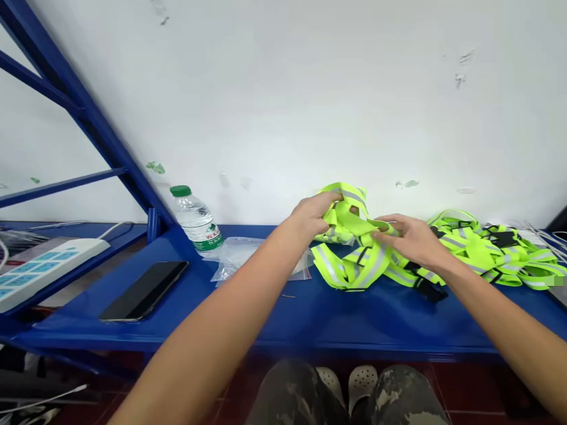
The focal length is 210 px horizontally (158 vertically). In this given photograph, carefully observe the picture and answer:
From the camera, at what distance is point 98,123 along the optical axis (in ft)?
1.802

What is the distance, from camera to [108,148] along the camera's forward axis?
0.583m

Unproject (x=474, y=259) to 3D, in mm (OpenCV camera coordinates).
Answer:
(383, 126, 354)

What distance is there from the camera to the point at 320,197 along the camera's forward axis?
30.5cm

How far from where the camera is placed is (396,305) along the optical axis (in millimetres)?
411

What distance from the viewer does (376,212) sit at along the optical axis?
0.773 meters

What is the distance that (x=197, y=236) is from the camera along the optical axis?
0.503 meters

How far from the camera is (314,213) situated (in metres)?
0.289

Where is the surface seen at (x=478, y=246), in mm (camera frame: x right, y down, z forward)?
(401, 92, 363)

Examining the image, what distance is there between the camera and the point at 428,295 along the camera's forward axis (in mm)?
339

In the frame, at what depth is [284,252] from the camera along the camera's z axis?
256 mm

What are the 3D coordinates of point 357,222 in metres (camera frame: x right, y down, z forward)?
(0.114, 0.020, 0.313)

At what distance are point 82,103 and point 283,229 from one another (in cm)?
54.4
